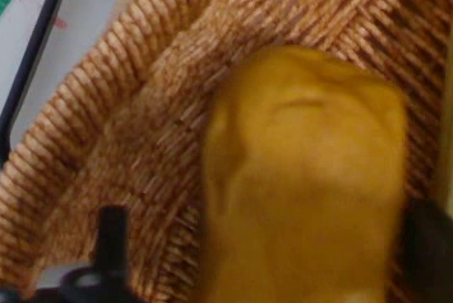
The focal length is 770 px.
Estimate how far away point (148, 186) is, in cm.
23.2
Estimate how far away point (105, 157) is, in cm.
21.3
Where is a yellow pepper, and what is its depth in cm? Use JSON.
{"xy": [301, 205], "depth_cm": 18.7}
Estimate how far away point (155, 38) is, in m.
0.186
